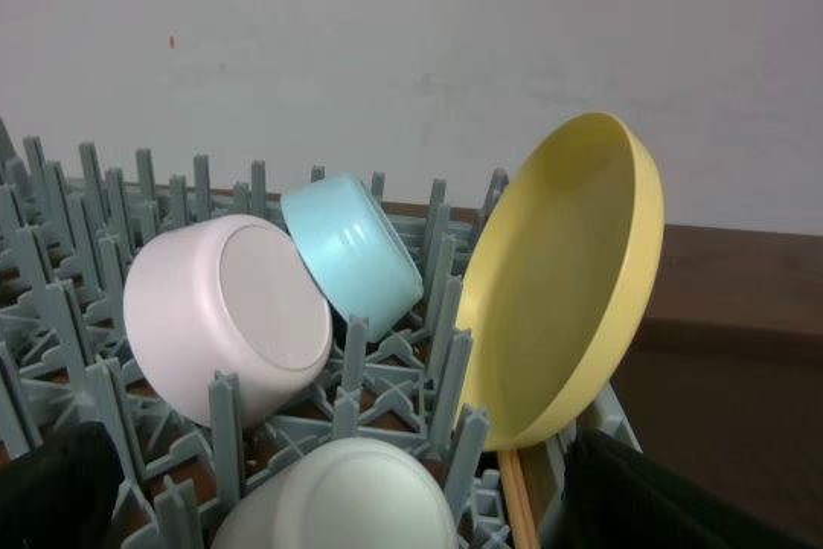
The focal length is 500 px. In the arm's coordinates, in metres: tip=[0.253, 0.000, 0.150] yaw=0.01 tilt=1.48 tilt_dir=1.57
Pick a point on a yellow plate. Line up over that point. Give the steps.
Yellow plate: at (560, 275)
Spot straight below the gripper: below the image
Offset right in the image ≈ 0.124 m
Offset up in the image ≈ 0.165 m
Image right, in the arm's axes = (cos(yaw), sin(yaw)) = (cos(0.01), sin(0.01)) = (1.000, 0.010)
Image up, in the arm's axes = (-sin(yaw), cos(yaw)) = (-0.010, 1.000)
Move = offset right * image right + offset up * image up = 0.124 * (1.000, 0.010) + 0.165 * (-0.010, 1.000) = (0.122, 0.166) m
Target = tip + move = (0.253, 0.000) + (0.122, 0.166) = (0.375, 0.166) m
Distance to move = sqrt(0.122^2 + 0.166^2) = 0.206 m
Lined up before the move (within 0.02 m)? 0.206 >= 0.02, so no
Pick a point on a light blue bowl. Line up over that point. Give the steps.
Light blue bowl: at (354, 252)
Spot straight below the gripper: below the image
Offset right in the image ≈ 0.012 m
Offset up in the image ≈ 0.184 m
Image right, in the arm's axes = (cos(yaw), sin(yaw)) = (cos(0.01), sin(0.01)) = (1.000, 0.010)
Image up, in the arm's axes = (-sin(yaw), cos(yaw)) = (-0.010, 1.000)
Move = offset right * image right + offset up * image up = 0.012 * (1.000, 0.010) + 0.184 * (-0.010, 1.000) = (0.010, 0.184) m
Target = tip + move = (0.253, 0.000) + (0.010, 0.184) = (0.263, 0.184) m
Distance to move = sqrt(0.010^2 + 0.184^2) = 0.184 m
Lined up before the move (within 0.02 m)? 0.184 >= 0.02, so no
